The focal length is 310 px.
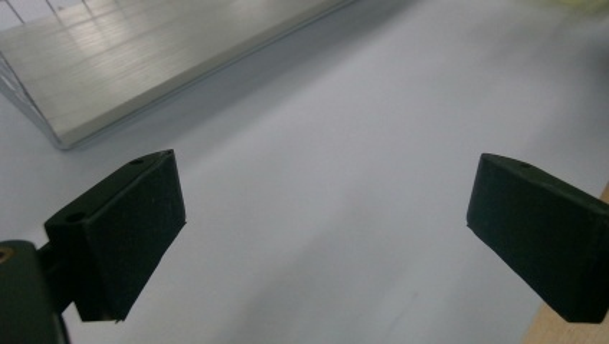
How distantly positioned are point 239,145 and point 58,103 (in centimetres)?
12.4

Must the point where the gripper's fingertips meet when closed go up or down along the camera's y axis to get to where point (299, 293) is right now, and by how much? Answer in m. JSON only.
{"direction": "down", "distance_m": 0.057}

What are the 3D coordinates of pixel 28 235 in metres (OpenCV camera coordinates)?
(-0.149, 0.034, 0.167)

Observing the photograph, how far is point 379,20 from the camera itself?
29.5 cm

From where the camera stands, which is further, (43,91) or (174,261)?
(43,91)

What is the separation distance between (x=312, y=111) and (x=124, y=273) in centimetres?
17.7

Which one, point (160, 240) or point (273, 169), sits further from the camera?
point (273, 169)

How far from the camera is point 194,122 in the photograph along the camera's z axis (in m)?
0.217

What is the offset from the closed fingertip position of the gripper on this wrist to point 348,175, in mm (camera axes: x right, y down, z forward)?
(17, 0, 81)

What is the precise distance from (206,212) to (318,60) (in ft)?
0.515

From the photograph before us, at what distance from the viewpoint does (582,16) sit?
30.4 centimetres

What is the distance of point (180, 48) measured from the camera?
9.54 inches

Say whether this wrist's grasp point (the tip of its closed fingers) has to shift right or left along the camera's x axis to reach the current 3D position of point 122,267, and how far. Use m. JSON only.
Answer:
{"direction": "left", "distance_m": 0.049}

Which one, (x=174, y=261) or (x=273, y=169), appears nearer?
(x=174, y=261)

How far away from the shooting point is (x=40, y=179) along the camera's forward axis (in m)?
0.187

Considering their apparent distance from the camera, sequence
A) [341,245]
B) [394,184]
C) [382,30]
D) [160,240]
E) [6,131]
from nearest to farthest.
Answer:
[160,240] < [341,245] < [394,184] < [6,131] < [382,30]

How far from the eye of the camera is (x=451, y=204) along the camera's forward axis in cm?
18.2

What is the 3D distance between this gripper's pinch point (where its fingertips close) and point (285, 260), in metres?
0.069

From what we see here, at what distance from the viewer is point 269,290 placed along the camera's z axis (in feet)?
0.498

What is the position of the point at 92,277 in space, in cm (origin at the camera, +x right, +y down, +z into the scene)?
(-4.2, 2.1, 6.1)

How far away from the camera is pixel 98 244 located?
6.1 centimetres

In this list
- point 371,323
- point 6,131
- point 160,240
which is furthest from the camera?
point 6,131

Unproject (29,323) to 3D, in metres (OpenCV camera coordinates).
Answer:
(-0.039, 0.021, 0.044)

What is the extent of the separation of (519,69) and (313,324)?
0.260 metres

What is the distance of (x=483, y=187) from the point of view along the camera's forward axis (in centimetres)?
8.9

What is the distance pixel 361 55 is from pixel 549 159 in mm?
157

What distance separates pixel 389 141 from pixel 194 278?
0.145 metres
